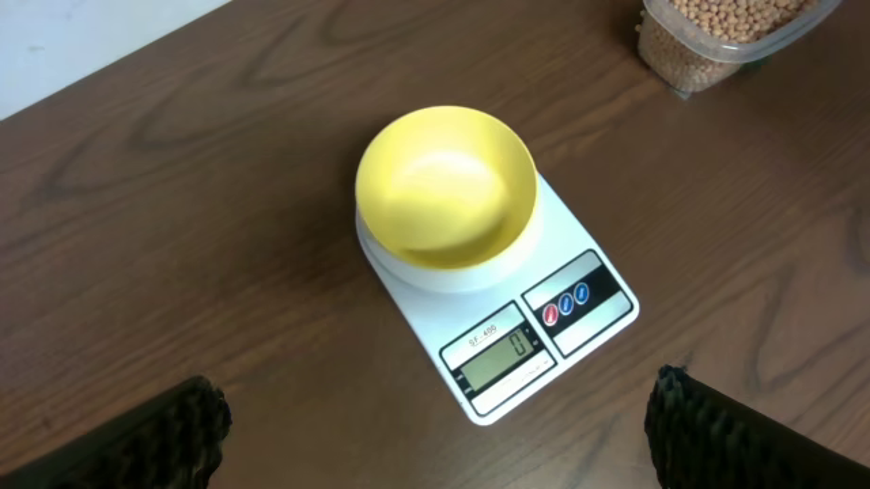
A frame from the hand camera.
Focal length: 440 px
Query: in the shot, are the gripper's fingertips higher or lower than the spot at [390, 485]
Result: The gripper's fingertips are higher in the shot.
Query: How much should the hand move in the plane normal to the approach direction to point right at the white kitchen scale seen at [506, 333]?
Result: Move the gripper 4.9 centimetres right and 12.6 centimetres down.
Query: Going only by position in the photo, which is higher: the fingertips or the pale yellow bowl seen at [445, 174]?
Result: In the photo, the pale yellow bowl seen at [445, 174] appears higher than the fingertips.
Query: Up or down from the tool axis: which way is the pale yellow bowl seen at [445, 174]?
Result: In the end effector's frame, pointing straight at the pale yellow bowl seen at [445, 174] requires the gripper to move down.
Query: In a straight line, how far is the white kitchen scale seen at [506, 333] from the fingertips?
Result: About 23.2 centimetres straight-line.
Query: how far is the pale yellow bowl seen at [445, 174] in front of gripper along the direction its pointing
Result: The pale yellow bowl seen at [445, 174]: 25.5 centimetres.
